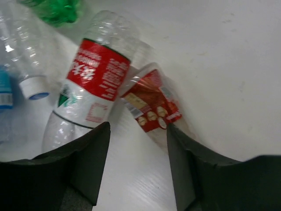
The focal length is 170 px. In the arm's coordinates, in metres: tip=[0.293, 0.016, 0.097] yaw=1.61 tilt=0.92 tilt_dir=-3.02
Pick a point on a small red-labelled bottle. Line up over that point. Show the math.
Small red-labelled bottle: at (151, 103)
Going straight down, the gripper lands at: (143, 123)
Offset right in the image: about 0.011 m
Offset up in the image: about 0.022 m
Image right, in the arm's axes = (cos(yaw), sin(yaw)) = (cos(1.61), sin(1.61)) = (-0.039, 0.999)
Image up, in the arm's axes = (-sin(yaw), cos(yaw)) = (-0.999, -0.039)
Move = offset right * image right + offset up * image up = 0.011 * (-0.039, 0.999) + 0.022 * (-0.999, -0.039) = (-0.022, 0.010) m
Goal = tip + move = (0.293, 0.016) + (-0.022, 0.010) = (0.271, 0.026) m
Length of the move = sqrt((-0.022)^2 + 0.010^2) = 0.024 m
Already lined up (within 0.02 m)? 0.024 >= 0.02, so no
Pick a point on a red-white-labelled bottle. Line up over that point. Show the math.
Red-white-labelled bottle: at (94, 71)
Going straight down, the gripper lands at: (143, 123)
Offset right in the image: about -0.049 m
Offset up in the image: about 0.055 m
Image right, in the arm's axes = (cos(yaw), sin(yaw)) = (cos(1.61), sin(1.61)) = (-0.039, 0.999)
Image up, in the arm's axes = (-sin(yaw), cos(yaw)) = (-0.999, -0.039)
Move = offset right * image right + offset up * image up = -0.049 * (-0.039, 0.999) + 0.055 * (-0.999, -0.039) = (-0.053, -0.051) m
Goal = tip + move = (0.293, 0.016) + (-0.053, -0.051) = (0.240, -0.035) m
Length of the move = sqrt((-0.053)^2 + (-0.051)^2) = 0.074 m
Already lined up (within 0.02 m)? 0.074 >= 0.02, so no
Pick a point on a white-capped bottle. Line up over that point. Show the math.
White-capped bottle: at (34, 85)
Going straight down, the gripper lands at: (143, 123)
Offset right in the image: about -0.133 m
Offset up in the image: about 0.043 m
Image right, in the arm's axes = (cos(yaw), sin(yaw)) = (cos(1.61), sin(1.61)) = (-0.039, 0.999)
Image up, in the arm's axes = (-sin(yaw), cos(yaw)) = (-0.999, -0.039)
Move = offset right * image right + offset up * image up = -0.133 * (-0.039, 0.999) + 0.043 * (-0.999, -0.039) = (-0.038, -0.135) m
Goal = tip + move = (0.293, 0.016) + (-0.038, -0.135) = (0.255, -0.119) m
Length of the move = sqrt((-0.038)^2 + (-0.135)^2) = 0.140 m
Already lined up (within 0.02 m)? 0.140 >= 0.02, so no
